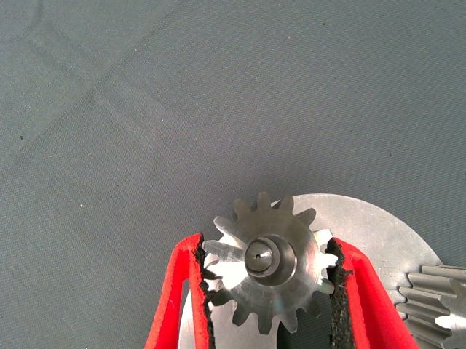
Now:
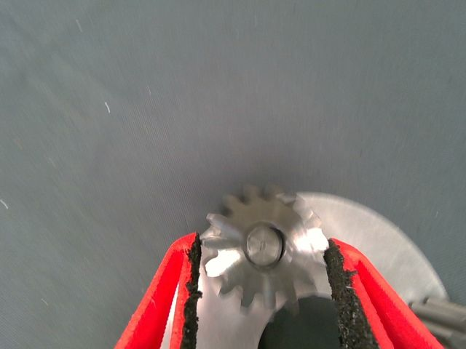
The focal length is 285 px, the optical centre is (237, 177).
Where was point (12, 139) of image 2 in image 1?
[86, 150]
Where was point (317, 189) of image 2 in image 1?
[348, 188]
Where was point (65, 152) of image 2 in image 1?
[128, 160]
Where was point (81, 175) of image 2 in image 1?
[142, 179]
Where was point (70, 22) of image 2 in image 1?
[129, 49]
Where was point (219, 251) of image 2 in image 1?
moved
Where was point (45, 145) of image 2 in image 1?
[112, 154]
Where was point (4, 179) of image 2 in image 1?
[81, 184]
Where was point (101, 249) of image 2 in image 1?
[161, 242]
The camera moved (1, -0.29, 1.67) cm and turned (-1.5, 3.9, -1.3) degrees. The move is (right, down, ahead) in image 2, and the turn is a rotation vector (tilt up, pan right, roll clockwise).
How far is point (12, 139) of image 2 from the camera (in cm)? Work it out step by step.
Match in image 1: (86, 150)
Lens distortion: small
Corrected for the turn = (86, 150) rotated by (1.5, -3.9, 1.3) degrees = (60, 137)
Shift in x = 60 - 12 = 48 px
Pixels from centre = 60 - 237 = -177 px
Depth = (focal length * move right - pixels from centre * move ahead) / shift = (285 * 1 - (-177) * 1.67) / 48 = (285 - (-295.59)) / 48 = 580.59 / 48 = 12.1 cm
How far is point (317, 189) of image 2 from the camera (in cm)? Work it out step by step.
Match in image 1: (348, 188)
Lens distortion: small
Corrected for the turn = (348, 188) rotated by (1.5, -3.9, 1.3) degrees = (326, 183)
Shift in x = 326 - 317 = 9 px, too small to triangulate
Depth ≈ 13.4 cm
